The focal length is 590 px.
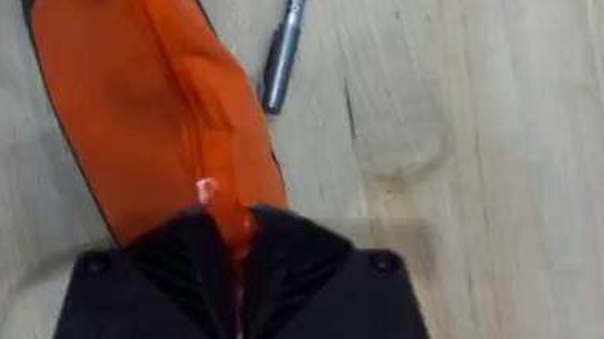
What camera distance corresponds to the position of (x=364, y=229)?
0.315 meters

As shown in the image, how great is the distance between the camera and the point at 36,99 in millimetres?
288

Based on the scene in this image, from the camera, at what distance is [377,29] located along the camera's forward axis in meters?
0.319

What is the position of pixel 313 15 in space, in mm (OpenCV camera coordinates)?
(5, -82, 313)

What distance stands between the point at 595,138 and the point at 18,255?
1.026ft

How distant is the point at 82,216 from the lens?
0.290m

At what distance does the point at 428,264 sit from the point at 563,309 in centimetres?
7.8

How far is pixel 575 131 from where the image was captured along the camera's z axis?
33.7 centimetres

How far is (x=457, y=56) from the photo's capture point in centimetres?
32.6

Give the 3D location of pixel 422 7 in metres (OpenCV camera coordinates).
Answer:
(0.063, -0.087, 0.324)

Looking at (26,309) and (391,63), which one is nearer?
(26,309)

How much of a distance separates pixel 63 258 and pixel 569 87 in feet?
0.934

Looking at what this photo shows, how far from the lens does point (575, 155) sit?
13.24 inches

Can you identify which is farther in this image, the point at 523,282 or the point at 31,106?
the point at 523,282

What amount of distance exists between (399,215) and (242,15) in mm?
134

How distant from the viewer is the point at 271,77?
0.984ft

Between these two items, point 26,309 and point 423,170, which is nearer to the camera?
point 26,309

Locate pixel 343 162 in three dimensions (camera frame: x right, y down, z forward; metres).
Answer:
(0.021, -0.004, 0.314)

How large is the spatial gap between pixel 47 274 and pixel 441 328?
208 millimetres

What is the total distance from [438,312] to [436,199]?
0.060 metres

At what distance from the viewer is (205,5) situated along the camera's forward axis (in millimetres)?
304
